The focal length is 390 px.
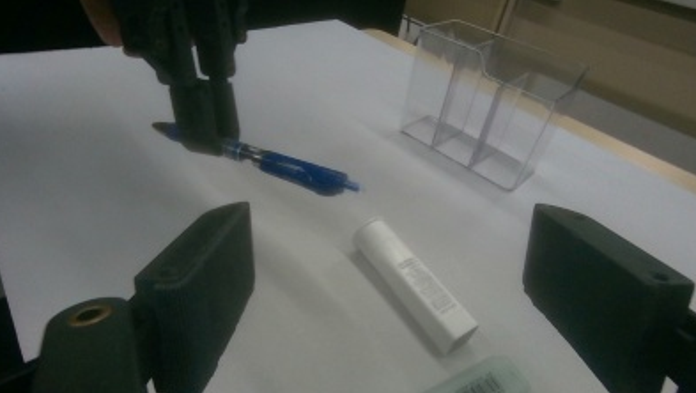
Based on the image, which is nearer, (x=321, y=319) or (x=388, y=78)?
(x=321, y=319)

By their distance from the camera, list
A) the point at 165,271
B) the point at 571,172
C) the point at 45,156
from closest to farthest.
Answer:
the point at 165,271 < the point at 45,156 < the point at 571,172

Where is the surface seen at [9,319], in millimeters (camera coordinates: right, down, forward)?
(-182, 66, 208)

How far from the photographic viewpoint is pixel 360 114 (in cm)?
40.8

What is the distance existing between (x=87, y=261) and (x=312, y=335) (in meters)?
0.140

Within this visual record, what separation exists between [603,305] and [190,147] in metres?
0.215

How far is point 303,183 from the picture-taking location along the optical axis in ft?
0.669

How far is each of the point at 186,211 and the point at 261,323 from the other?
0.105 metres

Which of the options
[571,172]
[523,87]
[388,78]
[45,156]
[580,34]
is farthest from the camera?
[580,34]

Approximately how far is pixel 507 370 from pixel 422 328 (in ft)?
0.161

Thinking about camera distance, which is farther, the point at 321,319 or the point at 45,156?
the point at 45,156

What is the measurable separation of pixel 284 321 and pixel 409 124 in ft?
0.776

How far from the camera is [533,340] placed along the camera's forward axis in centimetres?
22.2

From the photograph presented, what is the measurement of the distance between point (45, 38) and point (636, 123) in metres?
1.747

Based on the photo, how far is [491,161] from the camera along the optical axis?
0.330m

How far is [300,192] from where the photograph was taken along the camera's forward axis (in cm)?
29.9

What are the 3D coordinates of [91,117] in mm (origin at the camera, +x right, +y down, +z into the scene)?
(-225, -69, 339)

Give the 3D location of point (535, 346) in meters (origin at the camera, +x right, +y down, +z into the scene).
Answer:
(0.108, 0.086, 0.219)

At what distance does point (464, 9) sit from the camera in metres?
1.687

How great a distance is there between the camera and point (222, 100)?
227mm

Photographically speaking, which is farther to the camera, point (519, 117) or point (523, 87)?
point (523, 87)

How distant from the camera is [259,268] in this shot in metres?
0.239

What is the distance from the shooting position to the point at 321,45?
54.7 cm
